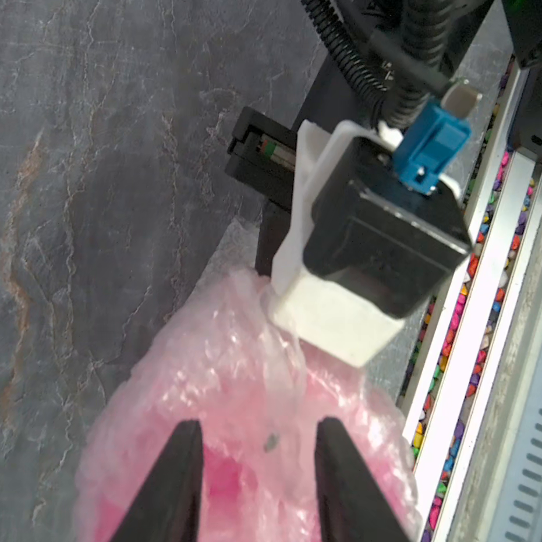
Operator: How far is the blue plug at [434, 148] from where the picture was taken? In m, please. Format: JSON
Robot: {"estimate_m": 0.089}
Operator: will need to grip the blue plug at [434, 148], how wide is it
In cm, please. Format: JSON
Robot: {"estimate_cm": 1.2}
